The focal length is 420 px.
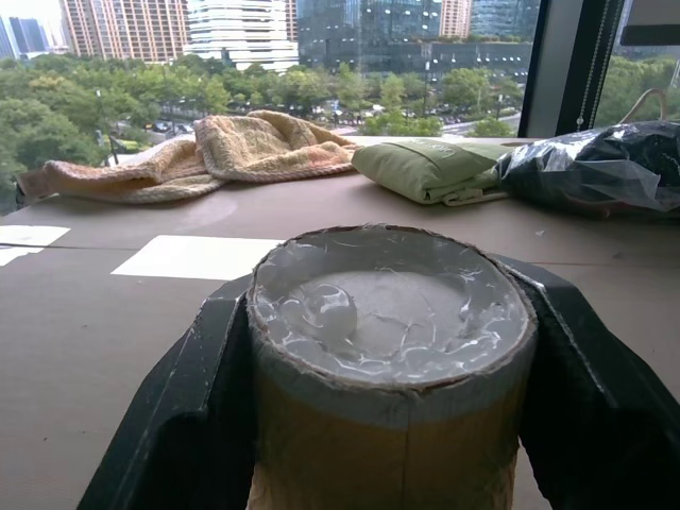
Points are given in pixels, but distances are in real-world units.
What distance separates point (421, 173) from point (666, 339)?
22.3 cm

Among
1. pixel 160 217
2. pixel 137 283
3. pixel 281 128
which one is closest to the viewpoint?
pixel 137 283

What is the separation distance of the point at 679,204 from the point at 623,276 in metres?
0.08

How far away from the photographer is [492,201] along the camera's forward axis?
1.286 feet

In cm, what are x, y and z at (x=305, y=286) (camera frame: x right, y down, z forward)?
(-0.6, 0.6, 8.0)

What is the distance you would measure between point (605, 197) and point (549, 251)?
61 mm

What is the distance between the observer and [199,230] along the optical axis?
0.35 meters

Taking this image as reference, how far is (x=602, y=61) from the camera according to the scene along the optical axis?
29.89 inches

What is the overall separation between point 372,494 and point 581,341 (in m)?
0.04

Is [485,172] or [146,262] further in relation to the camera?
[485,172]

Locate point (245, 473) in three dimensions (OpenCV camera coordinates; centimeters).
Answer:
(-1.5, 3.6, 6.9)

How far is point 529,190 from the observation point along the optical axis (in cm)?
36.1

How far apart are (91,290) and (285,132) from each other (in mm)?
336

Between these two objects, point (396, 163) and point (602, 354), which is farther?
point (396, 163)

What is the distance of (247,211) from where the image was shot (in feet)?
1.26

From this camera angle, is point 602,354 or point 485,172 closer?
point 602,354

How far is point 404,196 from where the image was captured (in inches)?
16.04

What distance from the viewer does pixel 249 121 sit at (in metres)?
0.51

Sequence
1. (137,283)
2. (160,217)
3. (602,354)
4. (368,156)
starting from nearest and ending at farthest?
1. (602,354)
2. (137,283)
3. (160,217)
4. (368,156)

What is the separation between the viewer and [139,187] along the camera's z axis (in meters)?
0.40

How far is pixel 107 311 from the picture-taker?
23.1 cm

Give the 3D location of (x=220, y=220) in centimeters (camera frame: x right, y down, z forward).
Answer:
(-10.3, -3.0, 36.9)
